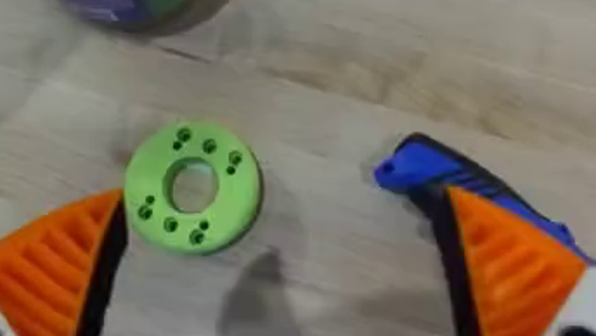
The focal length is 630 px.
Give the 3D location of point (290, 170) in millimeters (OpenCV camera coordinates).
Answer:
(-6, 2, 435)

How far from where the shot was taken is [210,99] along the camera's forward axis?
448 mm

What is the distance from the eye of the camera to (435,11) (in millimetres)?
458

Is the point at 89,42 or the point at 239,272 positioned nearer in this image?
the point at 239,272

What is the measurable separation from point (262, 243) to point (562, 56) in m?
0.24

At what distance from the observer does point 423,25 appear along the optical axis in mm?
456

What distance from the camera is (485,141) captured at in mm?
436

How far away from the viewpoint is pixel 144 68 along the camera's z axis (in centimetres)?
45.5

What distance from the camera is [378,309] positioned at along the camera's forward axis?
0.41 m

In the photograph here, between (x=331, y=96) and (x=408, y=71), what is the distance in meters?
0.06

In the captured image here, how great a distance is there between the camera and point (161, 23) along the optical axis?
459mm

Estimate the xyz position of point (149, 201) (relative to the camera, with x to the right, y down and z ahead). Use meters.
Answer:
(-0.099, 0.023, 0.418)

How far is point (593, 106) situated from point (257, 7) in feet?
0.80

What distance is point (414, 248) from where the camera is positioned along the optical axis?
16.58 inches

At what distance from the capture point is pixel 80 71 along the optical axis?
0.46 m

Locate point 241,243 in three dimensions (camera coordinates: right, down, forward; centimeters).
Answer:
(-3.8, 5.1, 42.5)

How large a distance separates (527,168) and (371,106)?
4.38 inches

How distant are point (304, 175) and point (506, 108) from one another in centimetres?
14.6

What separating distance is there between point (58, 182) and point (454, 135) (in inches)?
10.90

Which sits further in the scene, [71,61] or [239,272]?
[71,61]
